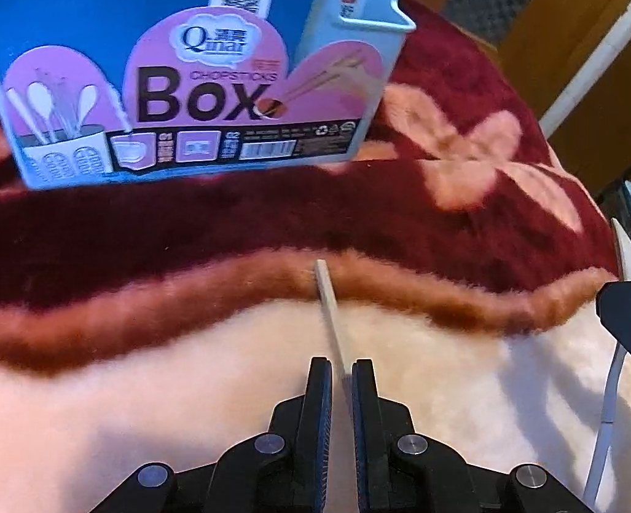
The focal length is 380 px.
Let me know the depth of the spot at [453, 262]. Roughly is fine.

The camera is 18 centimeters from the spot at [453, 262].

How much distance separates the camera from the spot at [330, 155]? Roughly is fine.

It's about 20 centimeters away.

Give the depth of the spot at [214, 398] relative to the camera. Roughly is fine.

12 centimeters from the camera.

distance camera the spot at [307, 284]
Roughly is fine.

About 15 centimeters.

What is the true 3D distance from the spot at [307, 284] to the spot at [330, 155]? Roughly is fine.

It's about 8 centimeters.

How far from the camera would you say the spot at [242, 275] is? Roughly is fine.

15 centimeters, roughly.

